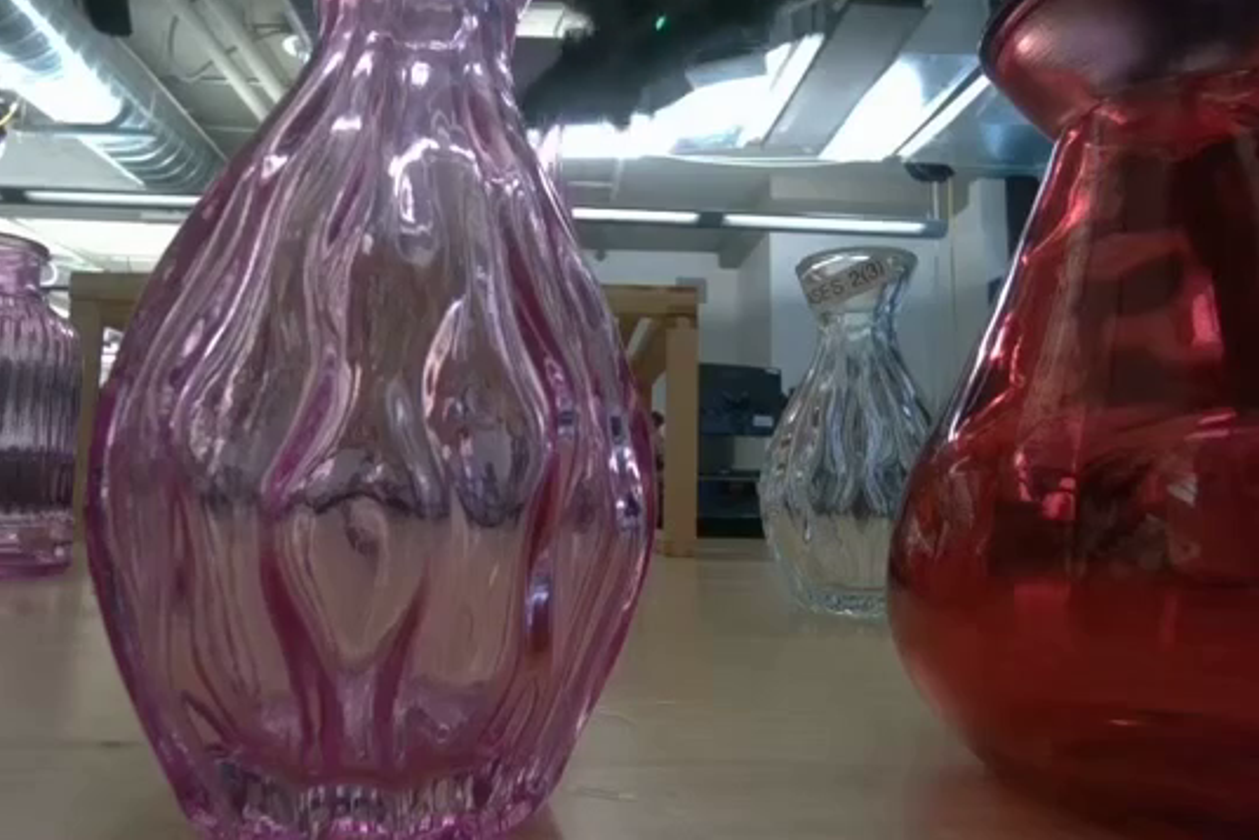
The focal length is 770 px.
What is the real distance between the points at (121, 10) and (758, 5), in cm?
45.3
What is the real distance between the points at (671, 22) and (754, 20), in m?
0.07
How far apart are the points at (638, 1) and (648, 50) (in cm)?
4.2
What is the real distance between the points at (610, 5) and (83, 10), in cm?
34.8
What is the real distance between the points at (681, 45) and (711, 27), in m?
0.03
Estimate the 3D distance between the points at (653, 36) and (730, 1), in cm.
6.6
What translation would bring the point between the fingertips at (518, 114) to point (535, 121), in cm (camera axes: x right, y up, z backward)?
1.4, -0.3, -0.9
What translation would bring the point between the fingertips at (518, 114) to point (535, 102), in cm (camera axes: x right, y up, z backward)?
1.5, 0.2, 2.0
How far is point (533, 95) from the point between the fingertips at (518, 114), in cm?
2.5
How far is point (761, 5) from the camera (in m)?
0.60
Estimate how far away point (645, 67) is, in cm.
62.3
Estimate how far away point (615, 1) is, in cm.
55.0
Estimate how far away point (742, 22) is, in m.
0.62
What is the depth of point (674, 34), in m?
0.61
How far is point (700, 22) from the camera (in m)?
0.61
